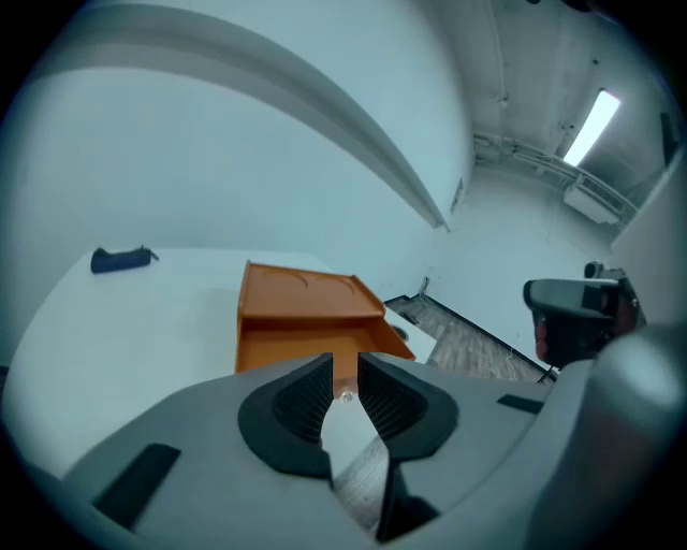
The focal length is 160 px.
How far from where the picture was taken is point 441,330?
82.59 inches

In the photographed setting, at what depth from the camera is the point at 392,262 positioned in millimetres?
1807

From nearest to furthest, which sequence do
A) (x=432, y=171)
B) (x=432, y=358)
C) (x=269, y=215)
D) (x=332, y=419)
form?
(x=332, y=419) → (x=269, y=215) → (x=432, y=171) → (x=432, y=358)

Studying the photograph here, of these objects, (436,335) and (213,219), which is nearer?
(213,219)

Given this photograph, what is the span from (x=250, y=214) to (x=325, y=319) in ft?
2.059

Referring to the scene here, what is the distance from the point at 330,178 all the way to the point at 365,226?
19.22 inches

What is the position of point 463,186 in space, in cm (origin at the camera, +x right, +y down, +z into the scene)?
(202.5, -150.1, 217.3)

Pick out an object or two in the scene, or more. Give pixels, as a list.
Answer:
- small pale knob (346,396)

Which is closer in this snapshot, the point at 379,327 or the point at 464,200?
the point at 379,327

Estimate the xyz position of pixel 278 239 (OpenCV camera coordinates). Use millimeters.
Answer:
(-328, -183, 778)

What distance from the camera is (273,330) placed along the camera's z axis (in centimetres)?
23.8

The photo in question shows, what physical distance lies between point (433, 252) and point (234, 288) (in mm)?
3186

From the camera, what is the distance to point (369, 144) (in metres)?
0.849

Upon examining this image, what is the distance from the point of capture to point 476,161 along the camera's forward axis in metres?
2.262

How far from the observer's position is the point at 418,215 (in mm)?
1761

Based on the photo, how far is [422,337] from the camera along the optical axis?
1.282ft

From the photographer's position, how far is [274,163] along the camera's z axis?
58.7 cm

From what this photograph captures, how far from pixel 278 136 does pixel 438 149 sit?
1.419 metres
